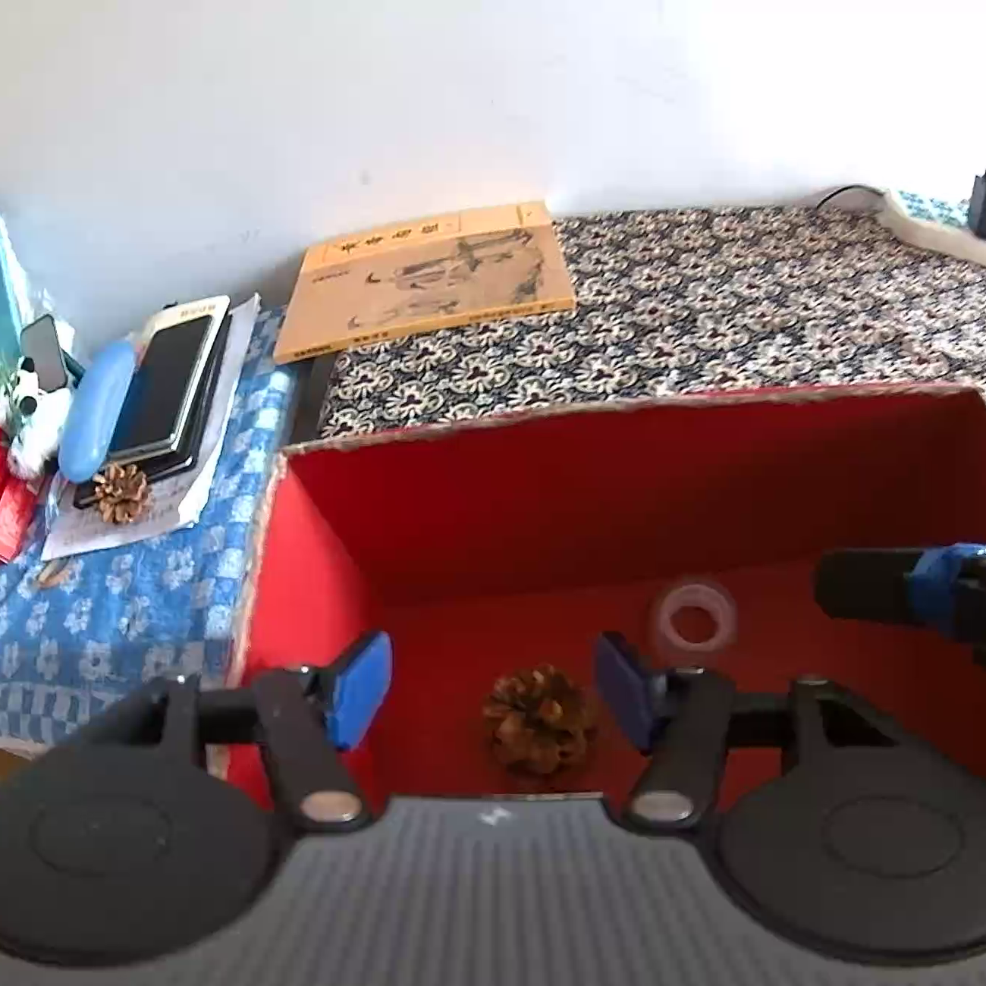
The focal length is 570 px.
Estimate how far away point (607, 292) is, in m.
0.424
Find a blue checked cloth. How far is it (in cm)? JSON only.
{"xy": [103, 615], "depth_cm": 33.2}
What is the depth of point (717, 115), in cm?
41.6
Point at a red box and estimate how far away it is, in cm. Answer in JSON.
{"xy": [634, 486], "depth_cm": 20.7}
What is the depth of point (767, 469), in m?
0.200
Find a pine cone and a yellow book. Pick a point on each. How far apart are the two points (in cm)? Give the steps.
Pine cone: at (541, 719), depth ≈ 20.8 cm
Yellow book: at (429, 281), depth ≈ 44.4 cm
Difference in the image plane ≈ 27.9 cm
Depth difference = 44.4 - 20.8 = 23.6 cm
Total distance = sqrt(difference in the image plane^2 + depth difference^2) = sqrt(27.9^2 + 23.6^2) = 36.5 cm
